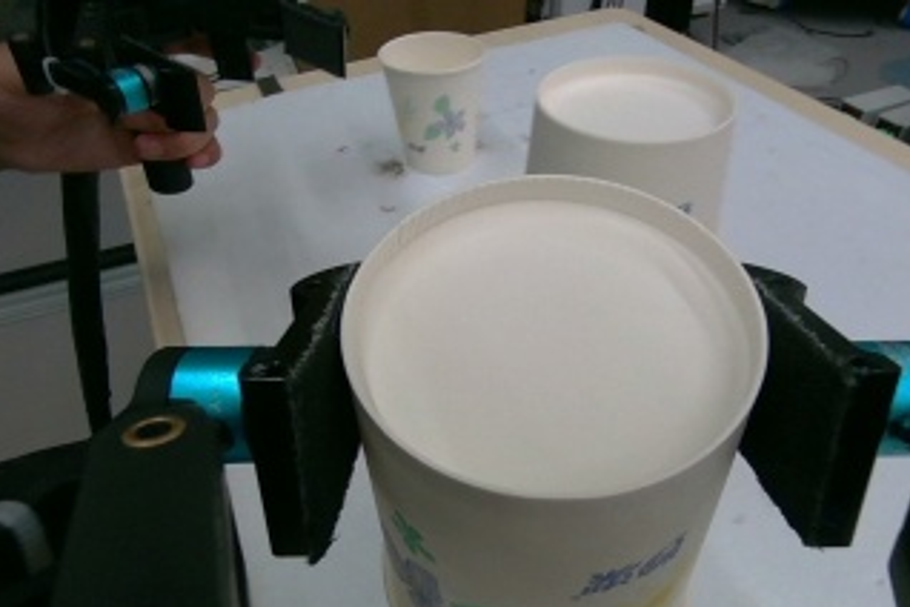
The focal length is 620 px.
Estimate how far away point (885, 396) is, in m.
0.073
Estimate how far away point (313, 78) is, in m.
0.591
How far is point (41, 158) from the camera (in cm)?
32.0
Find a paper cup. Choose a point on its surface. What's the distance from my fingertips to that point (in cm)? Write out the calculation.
Where the fingertips would meet: at (541, 379), depth ≈ 11.2 cm
Paper cup: at (633, 115), depth ≈ 15.9 cm
Ahead = object depth − fingertip depth = 15.9 − 11.2 = 4.7 cm
Right of the fingertips ≈ 2.7 cm
Down from the fingertips ≈ -6.5 cm
Straight-line distance = √(ahead² + right² + down²) = √(4.7² + 2.7² + (-6.5)²) = 8.5 cm
